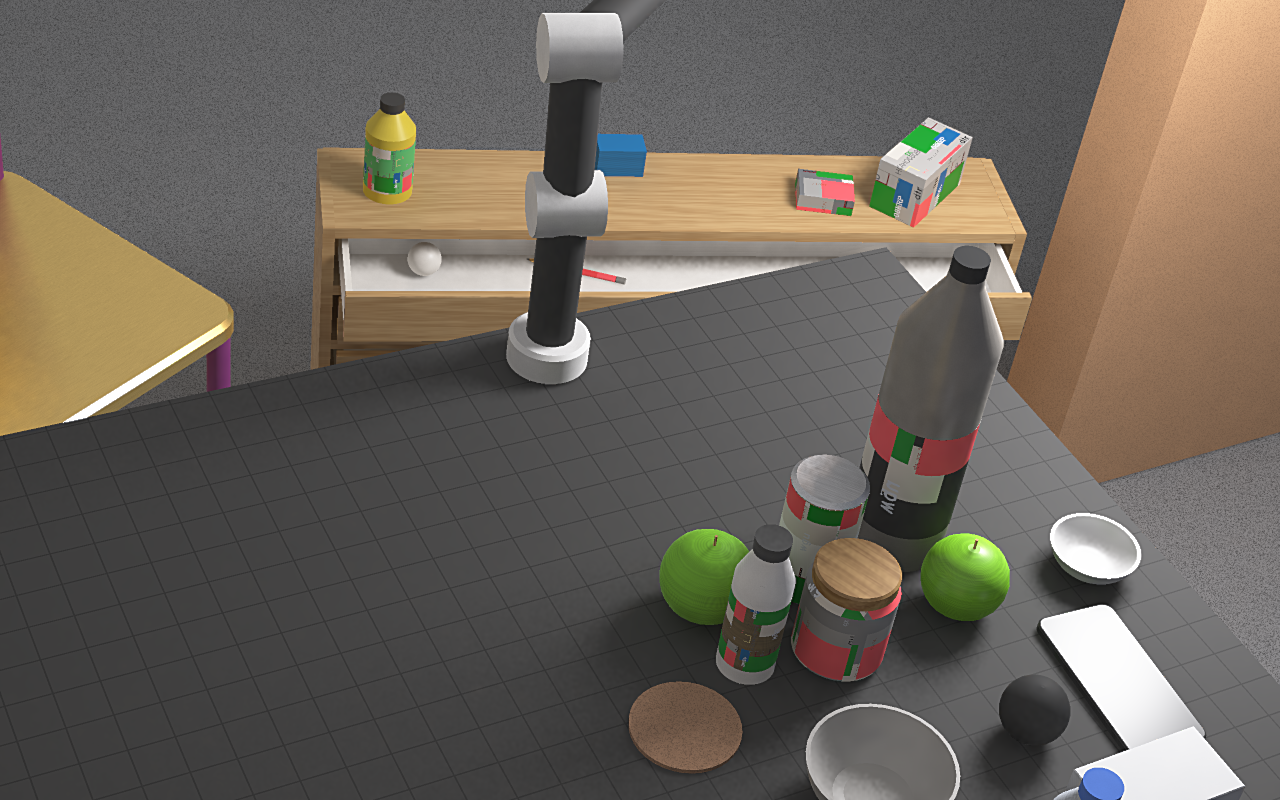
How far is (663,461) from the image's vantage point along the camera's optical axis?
191.4cm

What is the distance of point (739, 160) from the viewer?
2.815 metres

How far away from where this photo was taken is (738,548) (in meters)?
1.740

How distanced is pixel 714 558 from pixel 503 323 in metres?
0.919

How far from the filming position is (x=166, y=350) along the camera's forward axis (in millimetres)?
2377

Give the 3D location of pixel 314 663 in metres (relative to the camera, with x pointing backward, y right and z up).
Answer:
(-1.682, -0.258, -0.209)

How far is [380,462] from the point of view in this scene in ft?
6.124

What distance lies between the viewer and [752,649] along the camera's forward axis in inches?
66.72

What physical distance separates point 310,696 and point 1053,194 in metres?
2.321

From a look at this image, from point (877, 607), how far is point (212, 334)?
3.359ft

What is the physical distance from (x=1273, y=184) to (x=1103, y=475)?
0.510 m

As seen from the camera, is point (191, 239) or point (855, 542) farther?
point (191, 239)

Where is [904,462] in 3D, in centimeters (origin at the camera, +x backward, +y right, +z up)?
(-176.6, 22.1, -5.2)

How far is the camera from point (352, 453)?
6.138ft

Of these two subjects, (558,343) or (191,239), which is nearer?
(558,343)

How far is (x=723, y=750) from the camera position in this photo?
1.661m

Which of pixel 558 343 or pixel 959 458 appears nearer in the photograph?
pixel 959 458
